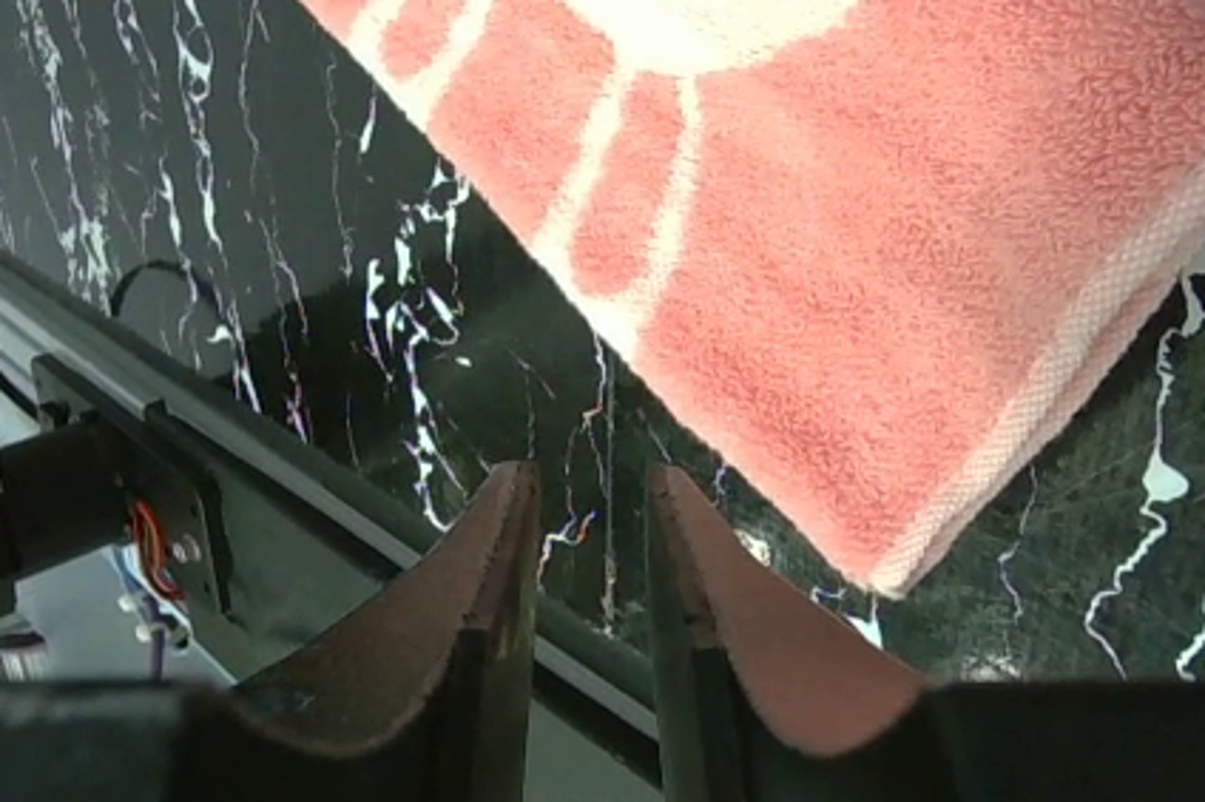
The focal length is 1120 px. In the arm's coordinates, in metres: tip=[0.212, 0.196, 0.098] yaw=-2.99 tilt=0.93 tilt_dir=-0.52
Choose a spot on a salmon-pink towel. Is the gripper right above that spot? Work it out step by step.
Salmon-pink towel: at (854, 115)
Going straight down, the gripper lands at: (861, 366)
Gap right in the picture ~ -0.003 m
Gap up in the picture ~ 0.043 m
Picture right, in the arm's axes = (cos(yaw), sin(yaw)) = (cos(-2.99), sin(-2.99)) = (-0.989, -0.151)
Picture up, in the arm's axes = (-sin(yaw), cos(yaw)) = (0.151, -0.989)
Move = gap right * picture right + gap up * picture up = -0.003 * (-0.989, -0.151) + 0.043 * (0.151, -0.989) = (0.009, -0.042) m
Goal = tip + move = (0.212, 0.196) + (0.009, -0.042) = (0.221, 0.154) m
Length of the move = sqrt(0.009**2 + (-0.042)**2) = 0.043 m
Lined up (within 0.02 m)? 0.043 >= 0.02, so no
